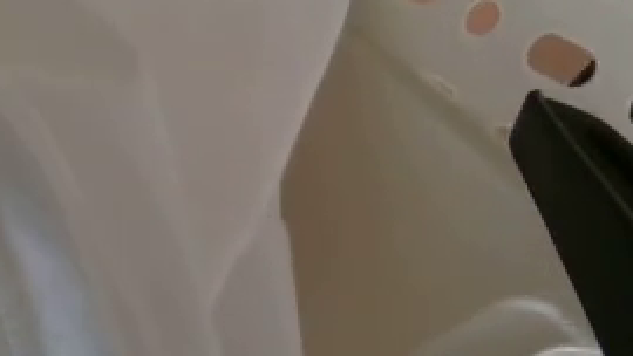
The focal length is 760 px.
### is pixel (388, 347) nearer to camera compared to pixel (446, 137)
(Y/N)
Y

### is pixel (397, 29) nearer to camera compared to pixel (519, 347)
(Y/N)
N

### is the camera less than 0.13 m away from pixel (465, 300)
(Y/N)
N

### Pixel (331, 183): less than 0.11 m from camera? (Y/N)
N

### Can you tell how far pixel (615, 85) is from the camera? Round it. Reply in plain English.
The distance between the lens and pixel (615, 85) is 0.25 m.

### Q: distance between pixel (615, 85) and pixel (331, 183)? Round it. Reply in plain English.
Between pixel (615, 85) and pixel (331, 183), the distance is 0.09 m.

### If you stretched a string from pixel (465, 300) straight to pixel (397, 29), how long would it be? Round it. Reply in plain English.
The vector from pixel (465, 300) to pixel (397, 29) has a length of 0.11 m.

